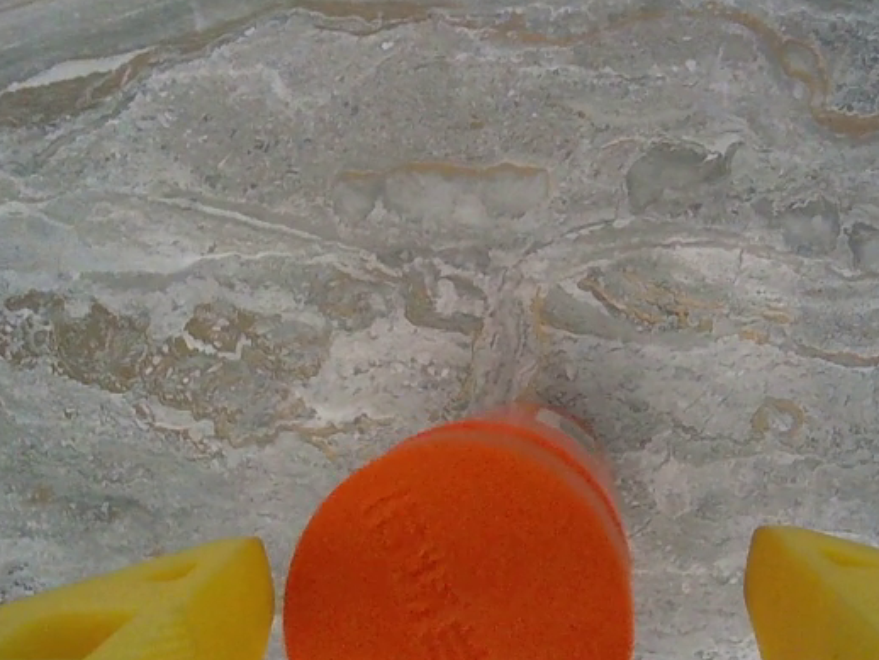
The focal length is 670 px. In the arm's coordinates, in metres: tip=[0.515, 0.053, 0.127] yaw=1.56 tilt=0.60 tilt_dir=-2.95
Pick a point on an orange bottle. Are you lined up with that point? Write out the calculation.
Orange bottle: at (457, 584)
Spot straight below the gripper: (508, 563)
Error right in the picture ~ -0.006 m
Error up in the picture ~ -0.002 m
Picture right, in the arm's axes = (cos(yaw), sin(yaw)) = (cos(1.56), sin(1.56)) = (0.011, 1.000)
Picture up, in the arm's axes = (-sin(yaw), cos(yaw)) = (-1.000, 0.011)
Move = error right * picture right + error up * picture up = -0.006 * (0.011, 1.000) + (-0.002) * (-1.000, 0.011) = (0.002, -0.006) m
Goal = tip + move = (0.515, 0.053) + (0.002, -0.006) = (0.517, 0.047) m
Length of the move = sqrt(0.002**2 + (-0.006)**2) = 0.006 m
Lined up (within 0.02 m)? 0.006 < 0.02, so yes
